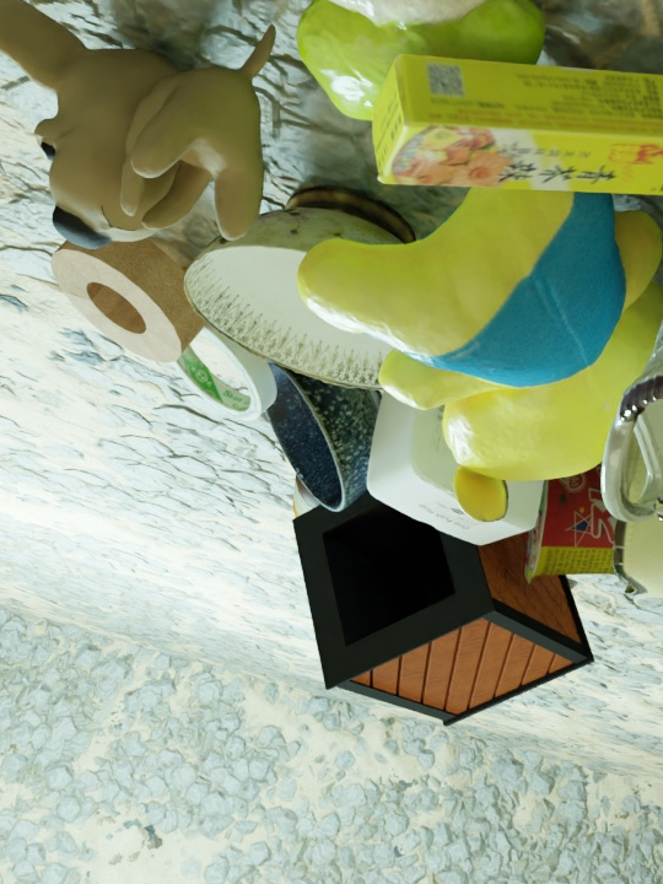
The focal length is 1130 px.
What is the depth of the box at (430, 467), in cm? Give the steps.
Edge pixels: (372, 439), (538, 516)
Physical span ~ 12.0 cm
Span in pixels = sqrt((538 - 372)**2 + (516 - 439)**2) = 183 px
Depth = focal length * physical span / span in pixels = 1130 * 12.0 / 183 = 74.1 cm
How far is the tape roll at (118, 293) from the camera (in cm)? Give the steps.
Edge pixels: (62, 243), (178, 358)
Physical span ~ 9.8 cm
Span in pixels = sqrt((178 - 62)**2 + (358 - 243)**2) = 163 px
Depth = focal length * physical span / span in pixels = 1130 * 9.8 / 163 = 67.9 cm
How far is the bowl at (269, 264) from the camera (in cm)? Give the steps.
Edge pixels: (184, 283), (389, 347)
Physical span ~ 11.2 cm
Span in pixels = sqrt((389 - 184)**2 + (347 - 283)**2) = 215 px
Depth = focal length * physical span / span in pixels = 1130 * 11.2 / 215 = 58.9 cm
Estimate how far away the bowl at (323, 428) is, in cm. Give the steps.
Edge pixels: (270, 363), (342, 510)
Physical span ~ 11.1 cm
Span in pixels = sqrt((342 - 270)**2 + (510 - 363)**2) = 164 px
Depth = focal length * physical span / span in pixels = 1130 * 11.1 / 164 = 76.5 cm
